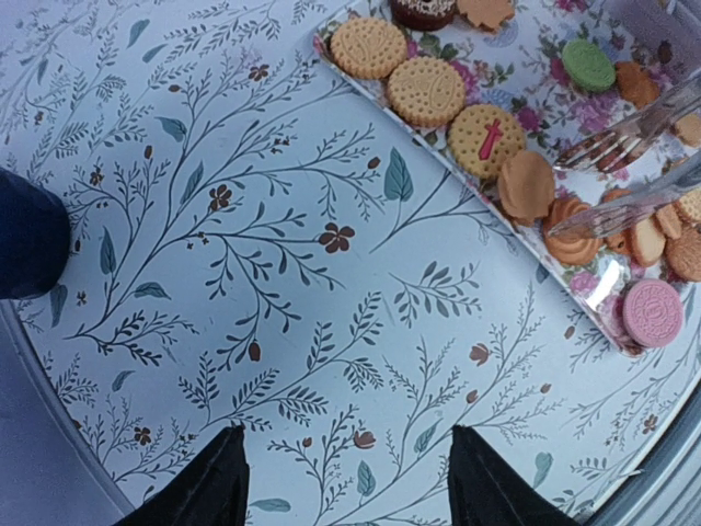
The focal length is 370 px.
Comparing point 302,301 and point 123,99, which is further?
point 123,99

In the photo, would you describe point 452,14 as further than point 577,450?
Yes

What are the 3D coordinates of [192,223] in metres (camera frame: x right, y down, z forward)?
(-0.095, -0.021, 0.215)

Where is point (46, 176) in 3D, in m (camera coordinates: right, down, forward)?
(-0.242, -0.065, 0.228)

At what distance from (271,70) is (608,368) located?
11.59 inches

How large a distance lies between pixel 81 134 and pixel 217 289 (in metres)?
0.176

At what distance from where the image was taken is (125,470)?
0.198m

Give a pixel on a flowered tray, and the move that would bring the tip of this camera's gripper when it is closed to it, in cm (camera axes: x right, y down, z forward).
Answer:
[536, 106], offset (12.3, -15.0, 11.6)

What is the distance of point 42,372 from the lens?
20.9cm

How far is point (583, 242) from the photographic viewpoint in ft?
0.608

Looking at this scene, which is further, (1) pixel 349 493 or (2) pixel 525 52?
(2) pixel 525 52

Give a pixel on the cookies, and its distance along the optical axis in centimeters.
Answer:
[427,90], 20.3 centimeters

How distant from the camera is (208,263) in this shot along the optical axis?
212 millimetres

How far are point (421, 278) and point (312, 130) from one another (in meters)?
0.109

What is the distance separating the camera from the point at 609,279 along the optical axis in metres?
0.195

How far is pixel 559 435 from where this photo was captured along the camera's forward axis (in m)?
0.187

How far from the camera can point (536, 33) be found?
21.7 cm

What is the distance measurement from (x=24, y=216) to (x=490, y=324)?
0.950ft

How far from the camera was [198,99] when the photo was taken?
22.6cm
